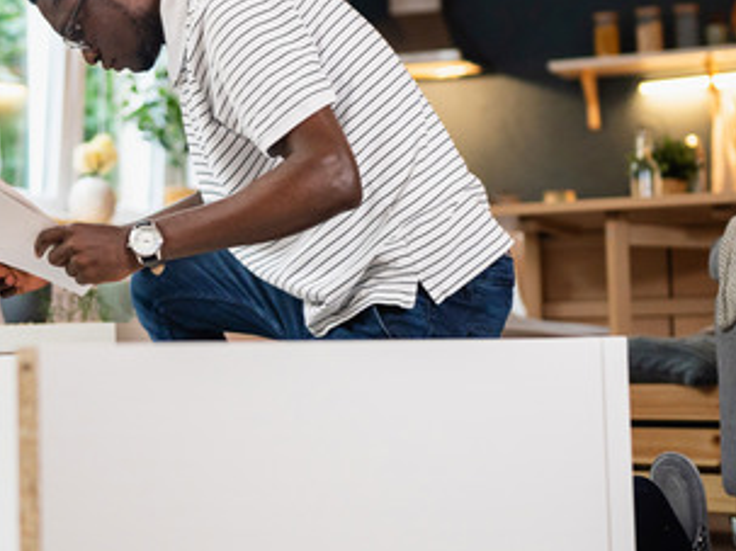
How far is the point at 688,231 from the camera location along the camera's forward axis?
578 cm

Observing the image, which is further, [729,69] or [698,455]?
[729,69]

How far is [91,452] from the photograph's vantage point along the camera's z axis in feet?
4.13

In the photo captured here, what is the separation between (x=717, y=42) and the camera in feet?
21.3

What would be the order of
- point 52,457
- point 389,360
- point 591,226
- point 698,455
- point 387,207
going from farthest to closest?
point 591,226, point 698,455, point 387,207, point 389,360, point 52,457

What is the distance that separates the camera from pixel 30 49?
16.8 ft

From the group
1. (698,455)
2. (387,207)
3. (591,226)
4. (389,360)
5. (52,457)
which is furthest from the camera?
(591,226)

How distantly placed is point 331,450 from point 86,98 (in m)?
4.18

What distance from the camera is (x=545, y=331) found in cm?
411

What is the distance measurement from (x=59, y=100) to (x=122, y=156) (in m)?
0.57

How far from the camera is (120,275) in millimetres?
1687

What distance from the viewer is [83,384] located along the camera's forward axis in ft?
4.12

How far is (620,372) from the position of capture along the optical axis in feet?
5.58

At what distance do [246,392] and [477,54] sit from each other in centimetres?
573

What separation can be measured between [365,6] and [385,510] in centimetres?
590

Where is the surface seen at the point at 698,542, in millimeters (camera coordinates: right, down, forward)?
(484, 396, 2454)

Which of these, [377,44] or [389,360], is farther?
[377,44]

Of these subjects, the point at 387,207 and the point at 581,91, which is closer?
the point at 387,207

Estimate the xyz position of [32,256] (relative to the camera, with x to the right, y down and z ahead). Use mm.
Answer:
(-386, -23, 1834)

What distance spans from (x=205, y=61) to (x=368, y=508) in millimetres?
627

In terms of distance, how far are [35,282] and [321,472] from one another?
781 millimetres

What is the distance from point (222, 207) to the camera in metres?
1.65

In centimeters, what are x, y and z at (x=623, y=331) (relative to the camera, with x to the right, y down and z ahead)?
(77, 17, 502)
